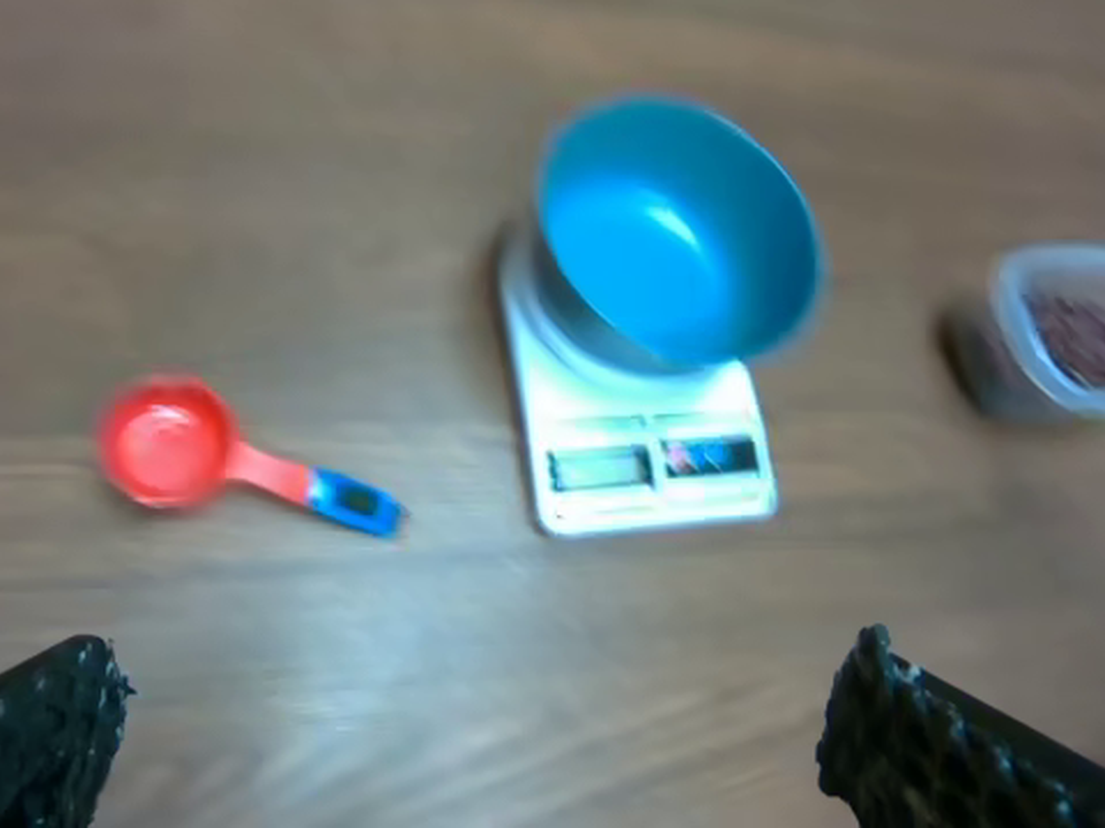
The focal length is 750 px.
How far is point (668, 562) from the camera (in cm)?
44.1
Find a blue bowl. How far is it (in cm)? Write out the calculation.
Location: (671, 205)
Opposite edges: (649, 97), (709, 364)
Apparent span = √((709 − 649)² + (364 − 97)²) = 274 px
True span ≈ 15.8 cm
Depth = focal length × true span / apparent span = 750 × 15.8 / 274 = 43.2 cm
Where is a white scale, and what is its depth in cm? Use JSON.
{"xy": [650, 447], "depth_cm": 44.2}
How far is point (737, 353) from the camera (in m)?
0.420
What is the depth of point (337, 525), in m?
0.398
